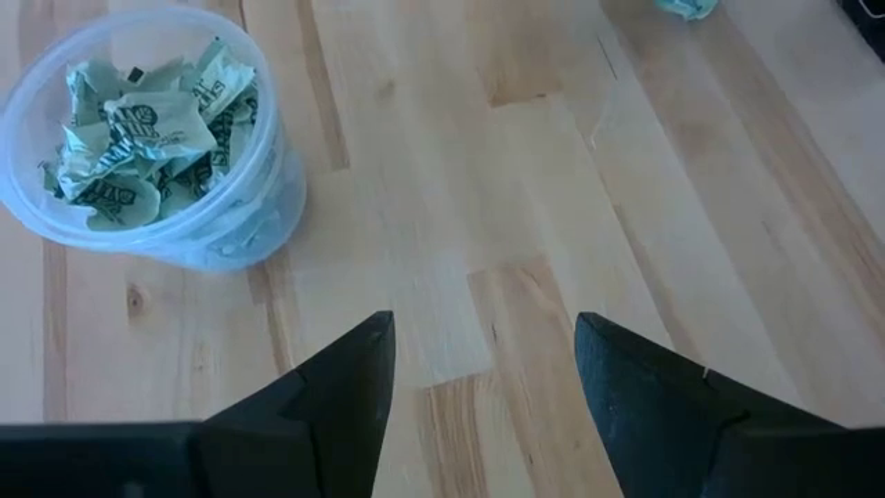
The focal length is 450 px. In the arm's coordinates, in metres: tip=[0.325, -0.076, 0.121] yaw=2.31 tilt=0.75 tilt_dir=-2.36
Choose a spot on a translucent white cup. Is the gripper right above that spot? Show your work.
Translucent white cup: pixel (235, 227)
Where the gripper would land: (476, 385)
Error right in the image ≈ -0.099 m
Error up in the image ≈ 0.056 m
Image right, in the arm's axes = (cos(yaw), sin(yaw)) = (cos(2.31), sin(2.31)) = (-0.674, 0.739)
Image up, in the arm's axes = (-sin(yaw), cos(yaw)) = (-0.739, -0.674)
Move = error right × image right + error up × image up = -0.099 × (-0.674, 0.739) + 0.056 × (-0.739, -0.674) = (0.025, -0.111) m
Target = tip + move = (0.325, -0.076) + (0.025, -0.111) = (0.350, -0.187) m
Length of the move = √(0.025² + (-0.111)²) = 0.114 m
Lined up (within 0.02 m)? 0.114 ≥ 0.02, so no
